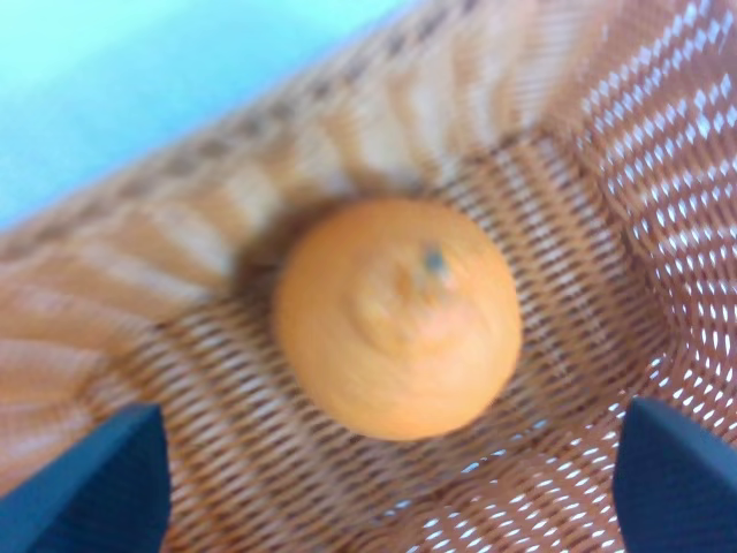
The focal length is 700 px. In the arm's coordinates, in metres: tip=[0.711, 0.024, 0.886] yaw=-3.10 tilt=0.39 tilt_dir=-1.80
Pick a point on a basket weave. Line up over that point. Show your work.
Basket weave: pixel (584, 187)
Where the gripper would land: (340, 346)
Gap right in the picture ≈ 0.099 m
Gap up in the picture ≈ 0.062 m
Picture right, in the arm's axes = (cos(yaw), sin(yaw)) = (cos(-3.10), sin(-3.10)) = (-0.999, -0.042)
Picture up, in the arm's axes = (-sin(yaw), cos(yaw)) = (0.042, -0.999)
Move = gap right × picture right + gap up × picture up = 0.099 × (-0.999, -0.042) + 0.062 × (0.042, -0.999) = (-0.096, -0.066) m
New position = tip + move = (0.711, 0.024) + (-0.096, -0.066) = (0.615, -0.042) m
Length of the move = √((-0.096)² + (-0.066)²) = 0.116 m
Already lined up (within 0.02 m)? 0.116 ≥ 0.02, so no
